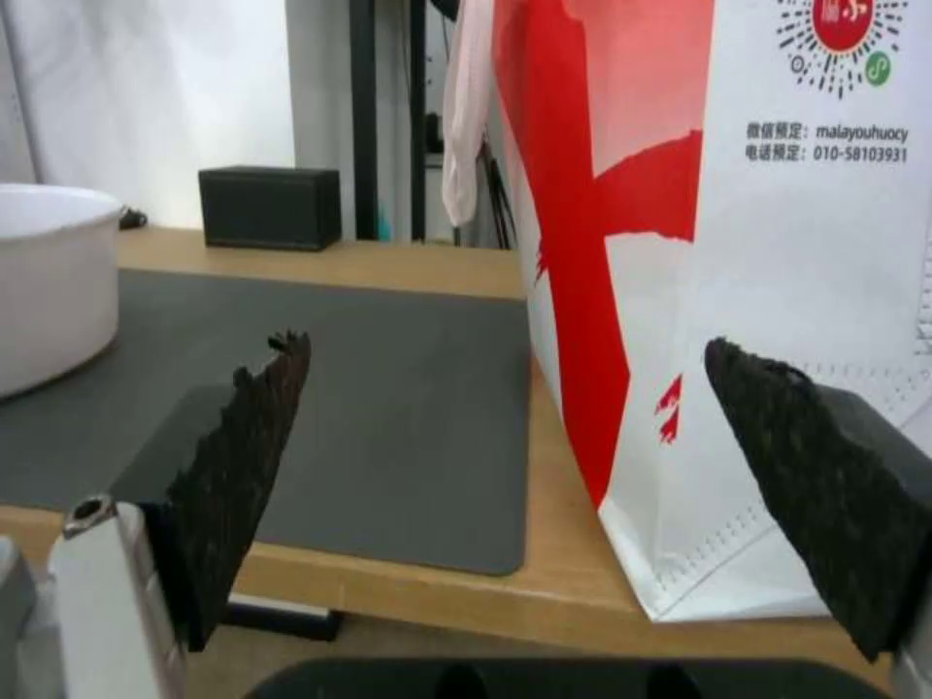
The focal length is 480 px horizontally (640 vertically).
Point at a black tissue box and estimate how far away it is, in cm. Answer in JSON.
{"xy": [257, 207], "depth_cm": 79.2}
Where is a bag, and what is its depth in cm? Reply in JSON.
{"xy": [719, 163], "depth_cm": 18.8}
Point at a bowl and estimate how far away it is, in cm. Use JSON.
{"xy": [59, 312], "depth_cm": 40.6}
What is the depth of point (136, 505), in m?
0.072
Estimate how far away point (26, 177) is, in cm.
94.7
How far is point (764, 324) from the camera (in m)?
0.200
